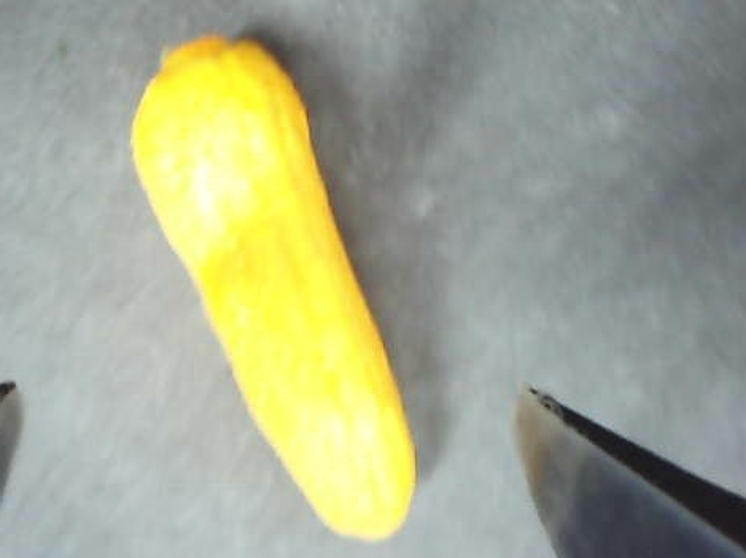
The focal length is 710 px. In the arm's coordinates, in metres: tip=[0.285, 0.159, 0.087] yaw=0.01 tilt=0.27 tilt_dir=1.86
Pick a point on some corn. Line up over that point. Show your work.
Corn: pixel (271, 299)
Where the gripper would land: (293, 352)
Error right in the picture ≈ -0.006 m
Error up in the picture ≈ 0.013 m
Picture right, in the arm's axes = (cos(yaw), sin(yaw)) = (cos(0.01), sin(0.01)) = (1.000, 0.010)
Picture up, in the arm's axes = (-sin(yaw), cos(yaw)) = (-0.010, 1.000)
Move = error right × picture right + error up × picture up = -0.006 × (1.000, 0.010) + 0.013 × (-0.010, 1.000) = (-0.006, 0.013) m
New position = tip + move = (0.285, 0.159) + (-0.006, 0.013) = (0.279, 0.172) m
Distance to move = √((-0.006)² + 0.013²) = 0.014 m
Lined up before the move (within 0.02 m)? 0.014 < 0.02, so yes
